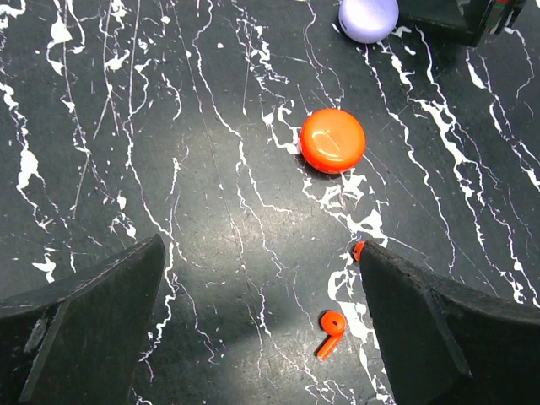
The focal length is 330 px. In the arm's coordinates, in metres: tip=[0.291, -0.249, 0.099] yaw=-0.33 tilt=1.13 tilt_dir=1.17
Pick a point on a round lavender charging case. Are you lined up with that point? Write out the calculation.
Round lavender charging case: at (368, 21)
Where the gripper would land, going straight down: (243, 261)
Error right in the image ≈ 0.095 m
Error up in the image ≈ 0.193 m
Image right, in the arm's axes = (cos(yaw), sin(yaw)) = (cos(-0.33), sin(-0.33)) = (0.946, -0.324)
Image up, in the arm's axes = (-sin(yaw), cos(yaw)) = (0.324, 0.946)
Move = error right × image right + error up × image up = 0.095 × (0.946, -0.324) + 0.193 × (0.324, 0.946) = (0.152, 0.152) m
Goal = tip + move = (0.291, -0.249) + (0.152, 0.152) = (0.443, -0.097) m
Length of the move = √(0.152² + 0.152²) = 0.215 m
Lined up (within 0.02 m)? 0.215 ≥ 0.02, so no
